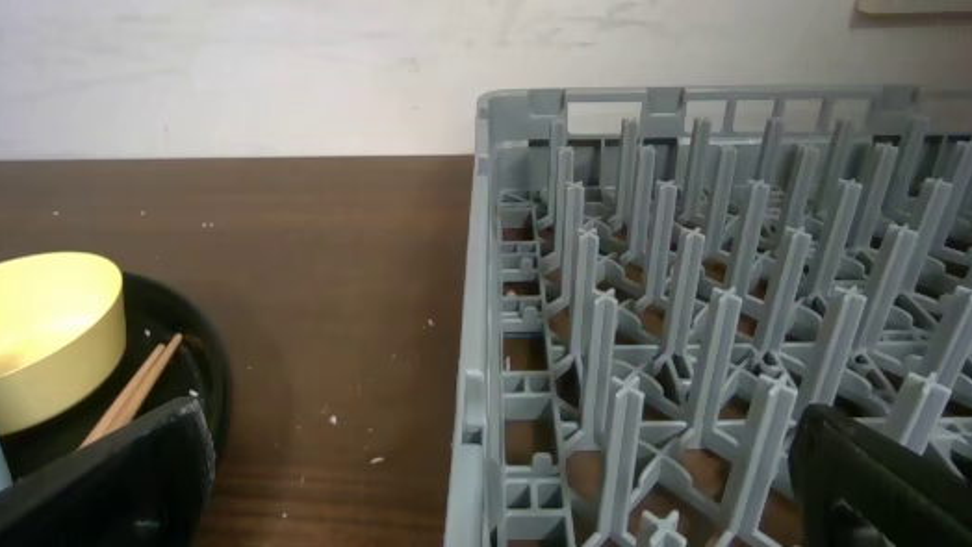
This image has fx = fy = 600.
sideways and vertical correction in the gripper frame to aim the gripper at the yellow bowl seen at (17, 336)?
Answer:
292 millimeters left and 151 millimeters down
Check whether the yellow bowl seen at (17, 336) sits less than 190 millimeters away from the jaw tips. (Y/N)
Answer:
N
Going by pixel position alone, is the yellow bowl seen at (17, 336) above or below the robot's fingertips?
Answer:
above
